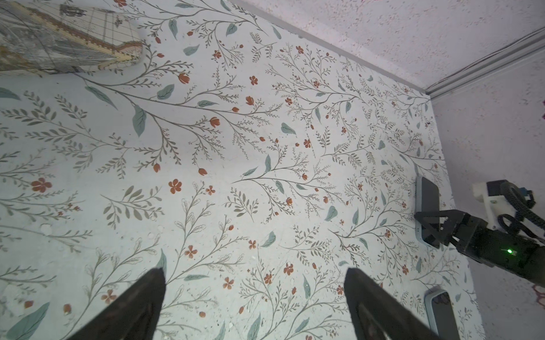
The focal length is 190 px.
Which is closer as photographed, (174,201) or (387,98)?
(174,201)

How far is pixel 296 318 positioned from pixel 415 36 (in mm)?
643

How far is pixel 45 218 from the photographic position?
17.5 centimetres

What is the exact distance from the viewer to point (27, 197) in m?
0.171

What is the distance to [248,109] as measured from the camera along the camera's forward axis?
31.9cm

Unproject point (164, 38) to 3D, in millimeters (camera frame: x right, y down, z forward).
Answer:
(-161, -183, 274)

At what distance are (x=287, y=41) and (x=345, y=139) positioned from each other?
0.223 m

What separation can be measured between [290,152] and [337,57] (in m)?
0.280

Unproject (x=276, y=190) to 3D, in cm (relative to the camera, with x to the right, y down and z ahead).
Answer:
(0.3, 3.0, 31.3)

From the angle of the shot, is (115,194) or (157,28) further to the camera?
(157,28)

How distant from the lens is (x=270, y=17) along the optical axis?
0.403 m

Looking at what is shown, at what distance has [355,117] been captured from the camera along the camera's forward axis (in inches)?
17.84

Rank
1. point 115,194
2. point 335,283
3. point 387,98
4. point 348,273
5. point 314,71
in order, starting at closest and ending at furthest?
point 348,273 < point 115,194 < point 335,283 < point 314,71 < point 387,98

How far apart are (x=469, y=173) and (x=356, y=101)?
43.2cm

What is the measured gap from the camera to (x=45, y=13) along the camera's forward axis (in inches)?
7.03

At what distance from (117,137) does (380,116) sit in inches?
21.11

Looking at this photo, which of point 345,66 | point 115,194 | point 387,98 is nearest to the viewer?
point 115,194

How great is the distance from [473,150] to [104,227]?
870 millimetres

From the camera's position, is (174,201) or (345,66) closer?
(174,201)

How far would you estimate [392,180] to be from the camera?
46.9 cm

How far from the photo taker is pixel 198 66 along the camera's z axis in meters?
0.291

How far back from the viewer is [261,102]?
0.336 metres

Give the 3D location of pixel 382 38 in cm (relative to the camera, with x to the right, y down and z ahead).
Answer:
(27.3, -31.0, 51.5)
